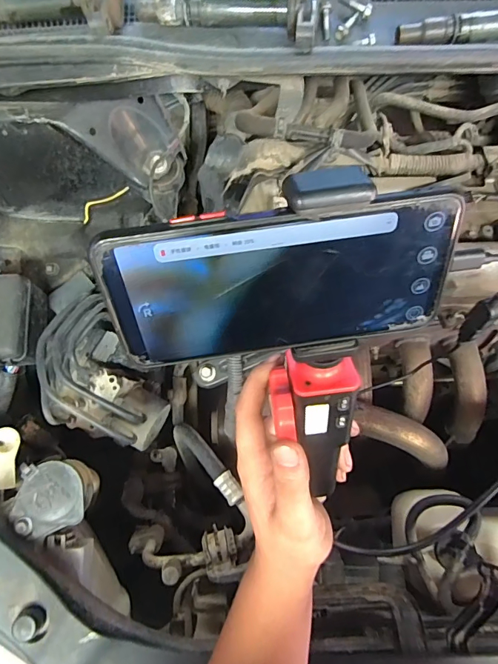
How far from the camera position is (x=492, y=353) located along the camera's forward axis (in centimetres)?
78.1

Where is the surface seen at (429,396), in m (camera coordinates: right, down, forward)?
(0.284, 0.101, 0.653)

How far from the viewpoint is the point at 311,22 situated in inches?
13.53

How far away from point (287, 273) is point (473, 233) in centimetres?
51.8

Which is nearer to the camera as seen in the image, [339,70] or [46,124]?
[339,70]

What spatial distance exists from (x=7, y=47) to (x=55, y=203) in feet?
0.767

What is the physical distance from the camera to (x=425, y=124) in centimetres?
93.7

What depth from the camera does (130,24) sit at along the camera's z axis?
39.4cm

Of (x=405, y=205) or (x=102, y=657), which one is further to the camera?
(x=102, y=657)

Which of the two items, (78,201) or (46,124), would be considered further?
(78,201)

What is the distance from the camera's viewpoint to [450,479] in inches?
28.93

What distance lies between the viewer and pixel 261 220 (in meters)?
0.169

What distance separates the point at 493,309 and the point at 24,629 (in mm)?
460

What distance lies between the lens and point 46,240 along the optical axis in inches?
23.28

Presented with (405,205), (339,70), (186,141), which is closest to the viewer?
(405,205)

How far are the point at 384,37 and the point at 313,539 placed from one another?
16.84 inches

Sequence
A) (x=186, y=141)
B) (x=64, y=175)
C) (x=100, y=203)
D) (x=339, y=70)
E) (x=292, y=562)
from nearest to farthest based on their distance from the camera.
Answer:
(x=292, y=562) < (x=339, y=70) < (x=64, y=175) < (x=100, y=203) < (x=186, y=141)

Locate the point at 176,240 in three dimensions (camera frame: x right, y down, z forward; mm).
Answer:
(-30, -38, 171)

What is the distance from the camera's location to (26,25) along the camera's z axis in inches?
15.88

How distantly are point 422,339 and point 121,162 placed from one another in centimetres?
50.9

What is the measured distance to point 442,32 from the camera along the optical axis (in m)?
0.363

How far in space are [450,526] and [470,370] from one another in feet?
0.954

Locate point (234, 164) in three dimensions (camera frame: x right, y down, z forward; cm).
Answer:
(-1.9, -21.9, 54.1)
